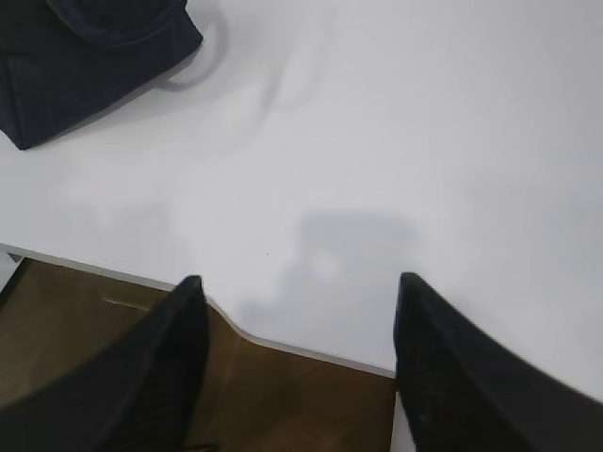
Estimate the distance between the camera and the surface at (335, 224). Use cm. Around 42.7 cm
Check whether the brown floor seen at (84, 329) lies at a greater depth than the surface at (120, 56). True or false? True
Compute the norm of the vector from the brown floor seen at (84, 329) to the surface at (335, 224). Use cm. Around 86.8 cm
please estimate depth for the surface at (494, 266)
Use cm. Around 41.2 cm
